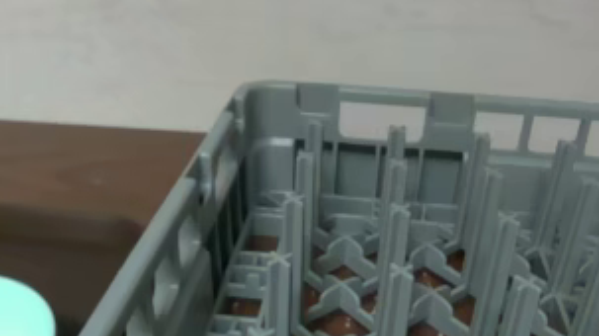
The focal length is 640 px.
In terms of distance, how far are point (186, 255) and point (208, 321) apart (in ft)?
0.150

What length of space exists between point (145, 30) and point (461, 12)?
0.279 m

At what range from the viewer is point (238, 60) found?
59.2 centimetres

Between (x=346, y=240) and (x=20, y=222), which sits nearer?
(x=346, y=240)

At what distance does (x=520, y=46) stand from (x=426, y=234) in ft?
0.723

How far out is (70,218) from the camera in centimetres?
46.6

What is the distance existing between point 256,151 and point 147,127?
0.199 m

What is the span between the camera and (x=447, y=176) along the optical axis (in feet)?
1.538

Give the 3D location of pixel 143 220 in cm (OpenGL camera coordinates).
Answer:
(-11.6, -3.9, -47.6)

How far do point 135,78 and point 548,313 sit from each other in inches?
16.36

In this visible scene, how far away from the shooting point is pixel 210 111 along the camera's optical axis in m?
0.616

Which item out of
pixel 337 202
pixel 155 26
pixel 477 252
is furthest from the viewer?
pixel 155 26

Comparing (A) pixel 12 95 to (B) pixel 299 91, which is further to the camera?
(A) pixel 12 95

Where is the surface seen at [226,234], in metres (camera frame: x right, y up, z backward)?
(-0.045, -0.042, -0.398)

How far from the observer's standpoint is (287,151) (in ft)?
1.551

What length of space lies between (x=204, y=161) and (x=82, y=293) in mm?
124

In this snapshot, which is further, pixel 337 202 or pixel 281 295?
pixel 337 202

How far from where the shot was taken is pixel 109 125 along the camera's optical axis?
2.063 ft

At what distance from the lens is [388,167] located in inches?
15.48

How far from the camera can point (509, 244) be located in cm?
31.4

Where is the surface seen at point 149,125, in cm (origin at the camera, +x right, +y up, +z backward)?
(-14.5, 4.0, -62.6)

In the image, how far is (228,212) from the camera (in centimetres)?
39.5

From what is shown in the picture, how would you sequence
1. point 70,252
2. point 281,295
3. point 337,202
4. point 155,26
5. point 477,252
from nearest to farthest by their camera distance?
point 281,295, point 477,252, point 70,252, point 337,202, point 155,26
